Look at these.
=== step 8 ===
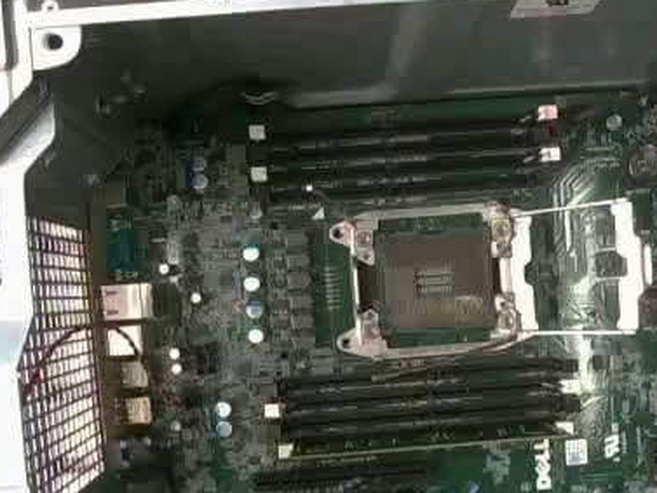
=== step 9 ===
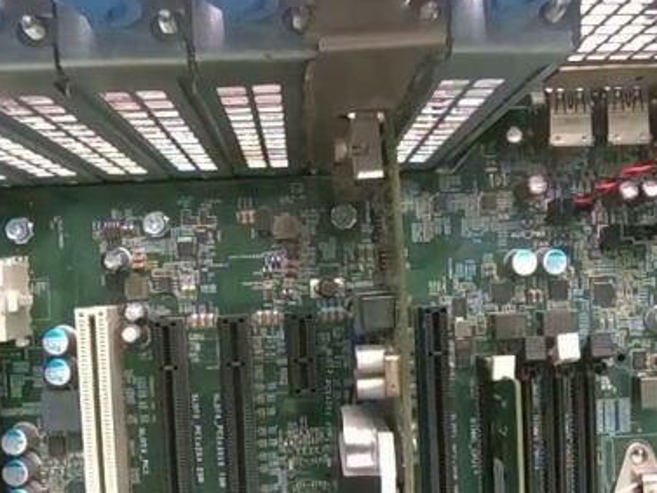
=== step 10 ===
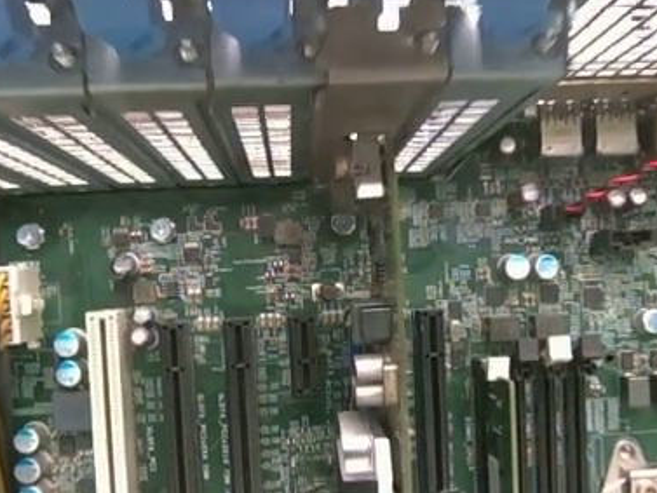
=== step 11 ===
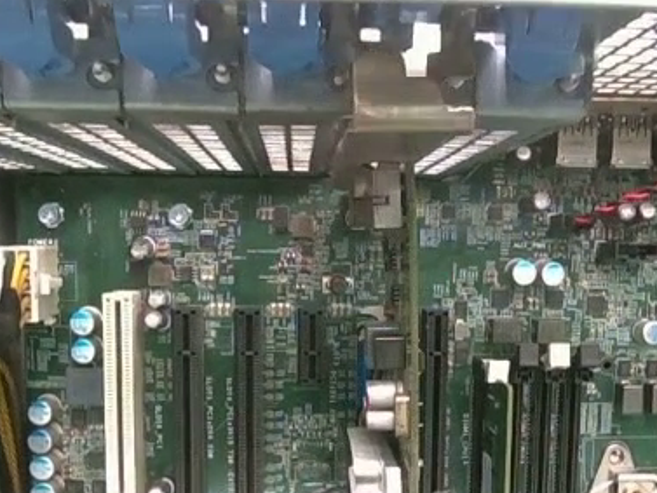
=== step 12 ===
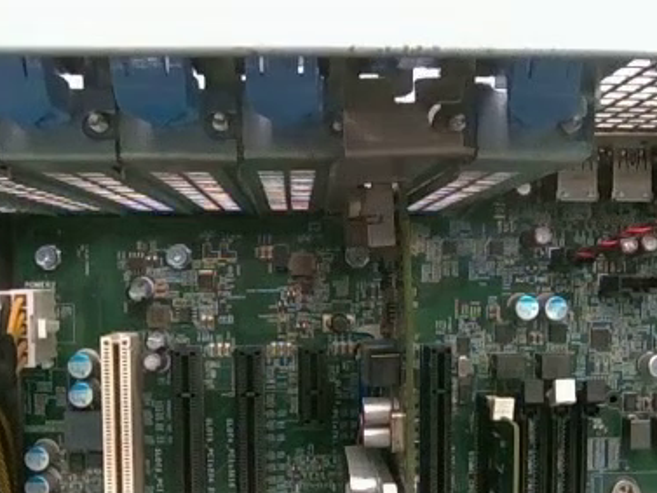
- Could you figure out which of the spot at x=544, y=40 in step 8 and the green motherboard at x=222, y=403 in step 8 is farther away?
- The green motherboard at x=222, y=403 in step 8 is more distant.
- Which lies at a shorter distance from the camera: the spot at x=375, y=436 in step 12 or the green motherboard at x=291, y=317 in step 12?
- It's the spot at x=375, y=436 in step 12.
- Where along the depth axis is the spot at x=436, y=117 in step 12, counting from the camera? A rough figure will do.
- That's 5 inches.
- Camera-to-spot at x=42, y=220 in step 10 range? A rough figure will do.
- It's about 9 inches away.
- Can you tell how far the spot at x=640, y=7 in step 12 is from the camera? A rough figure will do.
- About 3 inches from the camera.
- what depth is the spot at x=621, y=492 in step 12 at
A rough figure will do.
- About 9 inches from the camera.
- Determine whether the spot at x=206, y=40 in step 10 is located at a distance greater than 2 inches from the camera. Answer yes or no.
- yes
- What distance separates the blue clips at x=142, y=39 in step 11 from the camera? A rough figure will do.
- The depth is 4 inches.
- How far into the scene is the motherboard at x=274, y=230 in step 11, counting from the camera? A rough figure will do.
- About 9 inches.
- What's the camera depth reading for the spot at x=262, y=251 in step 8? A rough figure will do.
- Roughly 14 inches.
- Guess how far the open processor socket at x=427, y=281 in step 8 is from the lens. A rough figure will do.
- The camera is 14 inches from the open processor socket at x=427, y=281 in step 8.
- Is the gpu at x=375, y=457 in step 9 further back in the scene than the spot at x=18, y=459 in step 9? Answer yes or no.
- no
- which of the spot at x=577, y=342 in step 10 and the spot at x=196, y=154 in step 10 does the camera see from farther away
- Probably the spot at x=577, y=342 in step 10.
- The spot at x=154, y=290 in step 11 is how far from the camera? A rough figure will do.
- I'd estimate 9 inches.
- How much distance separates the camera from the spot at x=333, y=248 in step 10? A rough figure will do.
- 9 inches from the camera.
